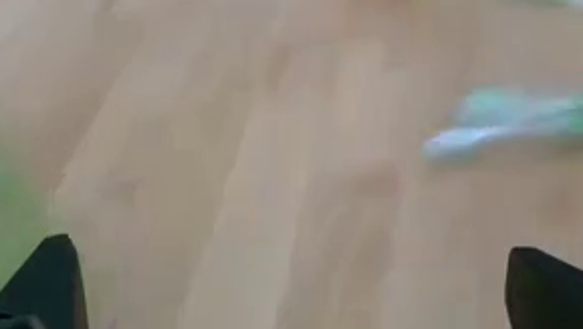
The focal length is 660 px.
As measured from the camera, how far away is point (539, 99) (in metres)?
0.398

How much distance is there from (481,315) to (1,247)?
0.209 m

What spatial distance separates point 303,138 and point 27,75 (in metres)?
0.199

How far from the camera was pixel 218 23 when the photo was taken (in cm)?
47.1

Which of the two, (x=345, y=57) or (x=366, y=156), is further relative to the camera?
(x=345, y=57)

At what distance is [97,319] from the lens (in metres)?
0.318

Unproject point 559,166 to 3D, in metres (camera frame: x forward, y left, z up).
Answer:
(0.362, -0.151, -0.001)

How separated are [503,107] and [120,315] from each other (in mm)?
246

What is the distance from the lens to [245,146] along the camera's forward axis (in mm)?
388

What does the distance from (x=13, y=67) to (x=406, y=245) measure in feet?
0.975

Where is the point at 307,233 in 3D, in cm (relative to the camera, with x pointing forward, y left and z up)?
(34.3, -0.9, -3.6)

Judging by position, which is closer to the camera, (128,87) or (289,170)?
(289,170)

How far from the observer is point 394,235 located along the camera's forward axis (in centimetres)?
33.9

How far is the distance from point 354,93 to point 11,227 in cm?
23.6

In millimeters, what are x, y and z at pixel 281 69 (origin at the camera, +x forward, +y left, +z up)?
(432, 6, 63)

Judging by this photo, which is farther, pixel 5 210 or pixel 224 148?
pixel 224 148

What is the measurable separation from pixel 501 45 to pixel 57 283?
0.404 metres

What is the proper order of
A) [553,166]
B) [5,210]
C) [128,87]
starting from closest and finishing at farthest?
[5,210] < [553,166] < [128,87]

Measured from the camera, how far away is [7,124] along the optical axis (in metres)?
0.414

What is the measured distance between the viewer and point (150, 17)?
48.2cm

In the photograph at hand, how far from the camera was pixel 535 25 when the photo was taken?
1.473 ft

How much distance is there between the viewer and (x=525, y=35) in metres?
0.441

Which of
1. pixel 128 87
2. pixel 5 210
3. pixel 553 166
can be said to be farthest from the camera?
pixel 128 87
